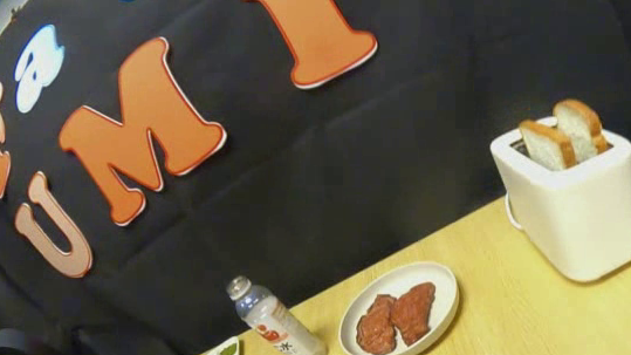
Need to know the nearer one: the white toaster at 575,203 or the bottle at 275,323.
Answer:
the white toaster
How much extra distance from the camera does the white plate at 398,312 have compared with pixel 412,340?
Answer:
8.2cm
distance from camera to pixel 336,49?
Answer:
63.8cm
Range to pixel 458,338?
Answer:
39.5cm
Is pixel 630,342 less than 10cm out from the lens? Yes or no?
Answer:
no
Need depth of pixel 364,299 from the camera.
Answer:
58.3cm
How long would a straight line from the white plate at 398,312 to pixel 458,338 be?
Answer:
11.8cm
